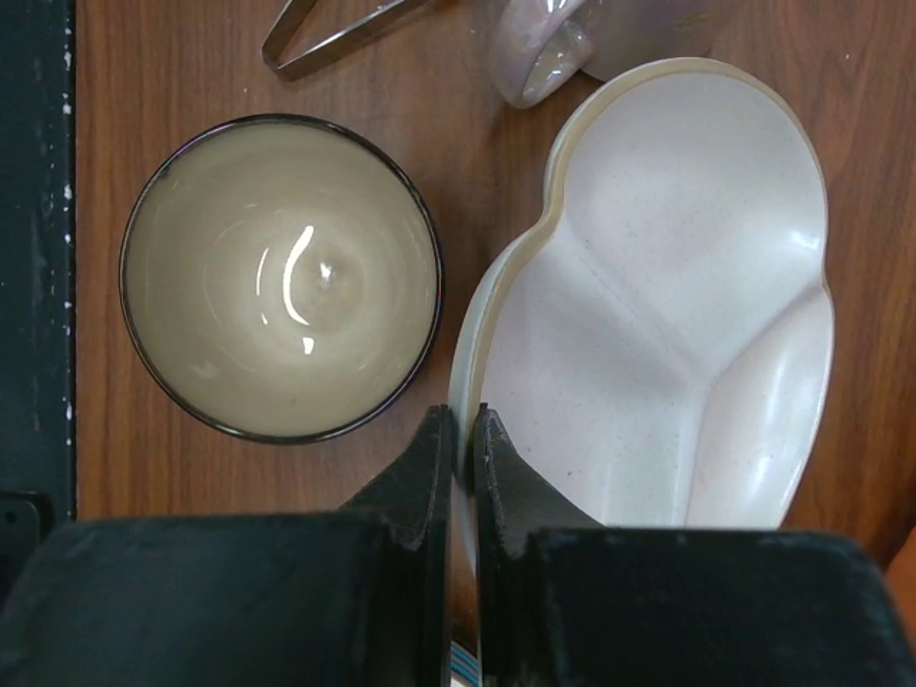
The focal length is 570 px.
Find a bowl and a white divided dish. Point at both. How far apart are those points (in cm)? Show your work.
Bowl: pixel (281, 264), depth ≈ 27.4 cm
White divided dish: pixel (647, 339), depth ≈ 19.4 cm
Difference in the image plane ≈ 15.8 cm
Depth difference = 27.4 − 19.4 = 8.0 cm
Distance = √(difference in the image plane² + depth difference²) = √(15.8² + 8.0²) = 17.7 cm
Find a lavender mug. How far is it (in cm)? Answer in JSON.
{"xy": [546, 39], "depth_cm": 18.3}
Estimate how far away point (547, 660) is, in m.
0.035
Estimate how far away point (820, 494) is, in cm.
27.9
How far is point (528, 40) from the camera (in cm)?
18.5
